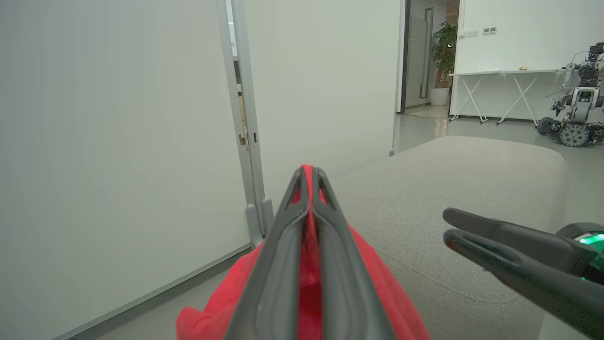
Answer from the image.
**Question:** From the camera's point of view, which is nearer: point (522,131) or point (463,72)?
**Answer:** Point (522,131).

**Question:** Tell me the distance from the viewpoint to point (347,31).
**Answer:** 101.6 cm.

**Question:** How far into the scene is point (349,140), counting from the camera?
**Answer:** 117.3 cm.

